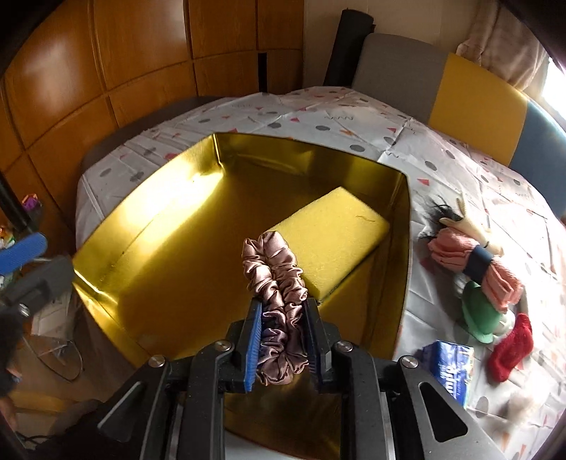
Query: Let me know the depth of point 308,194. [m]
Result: The camera is 0.263 m from point 308,194.
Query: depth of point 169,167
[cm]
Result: Somewhere near 23.6 cm.
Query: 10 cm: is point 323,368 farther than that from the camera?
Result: no
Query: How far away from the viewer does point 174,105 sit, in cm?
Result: It's roughly 64.0 cm from the lens.
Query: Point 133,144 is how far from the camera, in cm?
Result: 41.0 cm.
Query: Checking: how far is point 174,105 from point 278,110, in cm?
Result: Approximately 48.9 cm.
